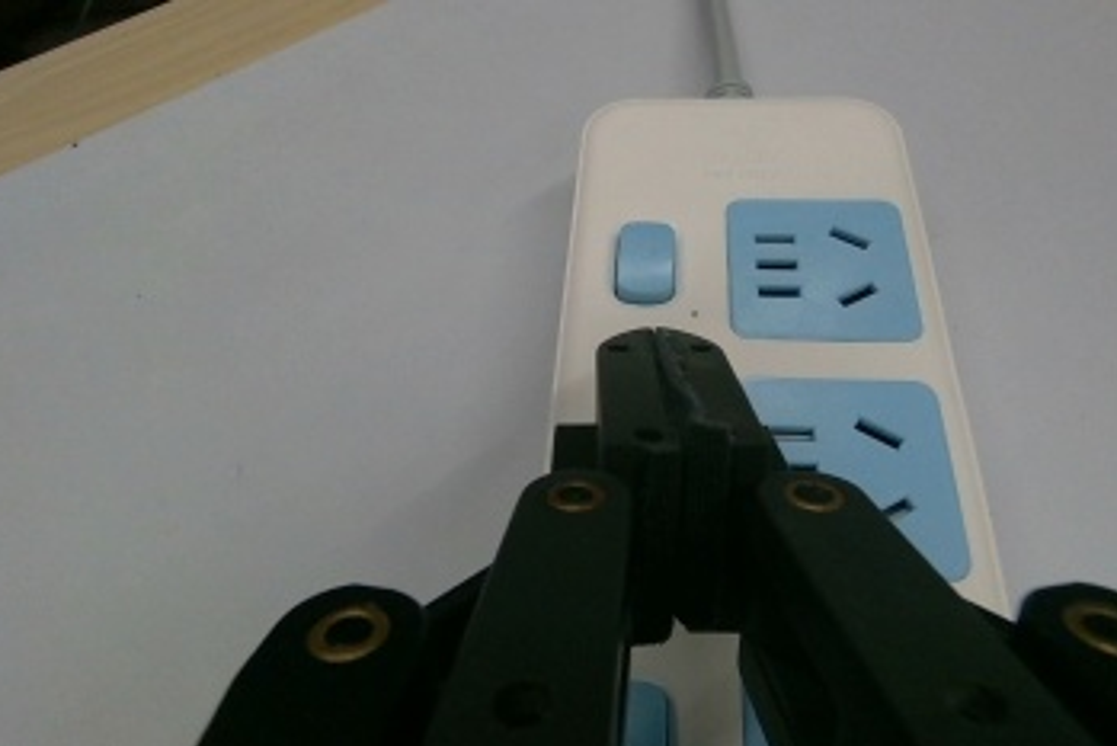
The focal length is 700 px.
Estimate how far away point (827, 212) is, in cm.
13.9
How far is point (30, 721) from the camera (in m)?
0.13
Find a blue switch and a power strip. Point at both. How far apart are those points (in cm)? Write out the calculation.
Blue switch: at (644, 251), depth ≈ 13.4 cm
Power strip: at (747, 232), depth ≈ 13.8 cm
Offset in the image plane ≈ 2.1 cm
Depth offset = 13.8 - 13.4 = 0.4 cm
Distance = √(offset in the image plane² + depth offset²) = √(2.1² + 0.4²) = 2.1 cm
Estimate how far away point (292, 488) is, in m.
0.15
